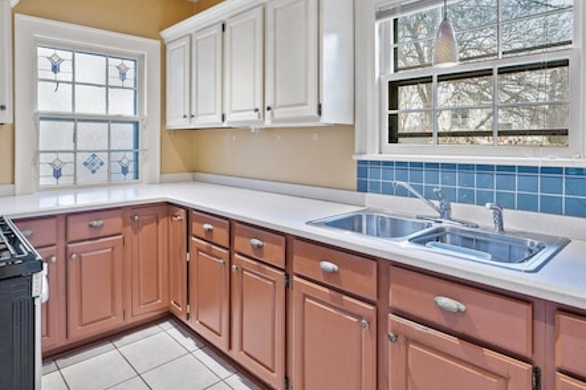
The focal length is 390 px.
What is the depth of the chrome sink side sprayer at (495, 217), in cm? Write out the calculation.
Endpoints: (490, 202), (502, 233)
True size ~ 13.9 cm
Apparent size = sqrt((502 - 490)**2 + (233 - 202)**2) = 33 px
Distance = focal length * true size / apparent size = 390 * 13.9 / 33 = 164.3 cm
